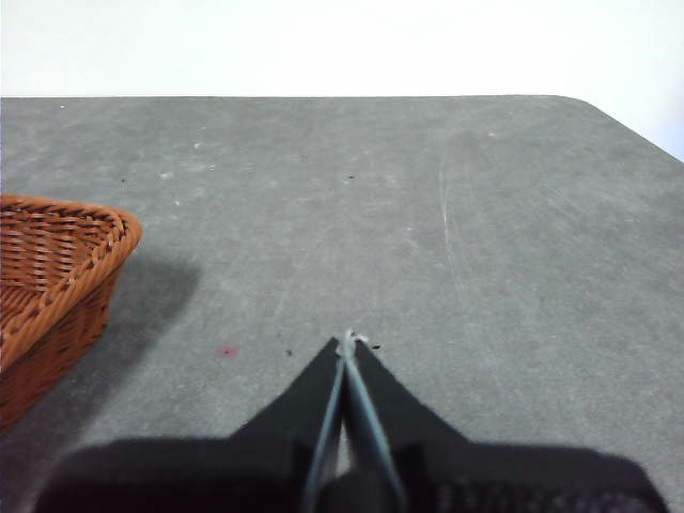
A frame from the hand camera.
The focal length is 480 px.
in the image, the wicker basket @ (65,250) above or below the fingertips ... above
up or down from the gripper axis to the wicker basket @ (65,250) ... down
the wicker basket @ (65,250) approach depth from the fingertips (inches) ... 6.5
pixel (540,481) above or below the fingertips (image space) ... below
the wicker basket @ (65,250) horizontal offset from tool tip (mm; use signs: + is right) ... -175
